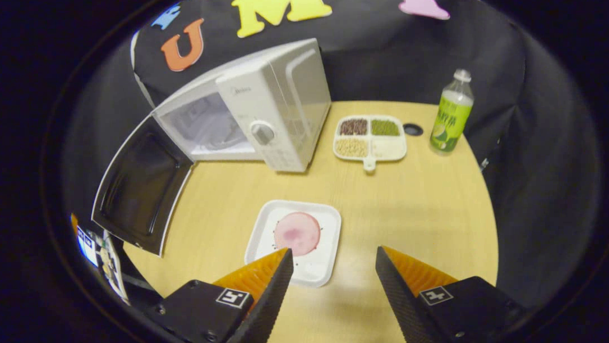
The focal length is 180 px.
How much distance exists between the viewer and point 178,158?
46.4cm

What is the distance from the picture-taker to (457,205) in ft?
0.715

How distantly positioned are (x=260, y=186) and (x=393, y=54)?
56.6 cm

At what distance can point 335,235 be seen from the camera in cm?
25.8

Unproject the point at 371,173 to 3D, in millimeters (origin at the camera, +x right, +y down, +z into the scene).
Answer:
(123, 3, 314)

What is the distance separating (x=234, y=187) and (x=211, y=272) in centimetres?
22.1

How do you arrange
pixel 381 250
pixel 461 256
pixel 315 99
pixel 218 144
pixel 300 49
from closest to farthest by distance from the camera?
pixel 381 250
pixel 461 256
pixel 300 49
pixel 315 99
pixel 218 144

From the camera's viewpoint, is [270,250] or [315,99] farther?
[315,99]

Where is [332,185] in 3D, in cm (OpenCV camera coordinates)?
(5.0, 2.9, 32.1)

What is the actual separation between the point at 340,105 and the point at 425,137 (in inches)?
11.10

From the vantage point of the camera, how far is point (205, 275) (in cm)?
26.2

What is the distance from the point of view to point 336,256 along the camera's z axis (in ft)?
0.780

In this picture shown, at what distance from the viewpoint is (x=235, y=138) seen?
1.481ft

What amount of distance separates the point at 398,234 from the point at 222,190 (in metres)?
0.386

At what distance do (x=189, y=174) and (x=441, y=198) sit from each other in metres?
0.637

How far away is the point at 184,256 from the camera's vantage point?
0.997 ft

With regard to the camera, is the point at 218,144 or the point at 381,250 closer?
the point at 381,250

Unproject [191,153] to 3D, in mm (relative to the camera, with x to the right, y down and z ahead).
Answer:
(-350, -66, 474)

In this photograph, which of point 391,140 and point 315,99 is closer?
point 391,140

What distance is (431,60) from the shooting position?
352 mm

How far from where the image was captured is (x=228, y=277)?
90mm

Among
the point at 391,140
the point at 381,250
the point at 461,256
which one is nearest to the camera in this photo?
the point at 381,250

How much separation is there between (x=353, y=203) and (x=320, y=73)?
0.366 m
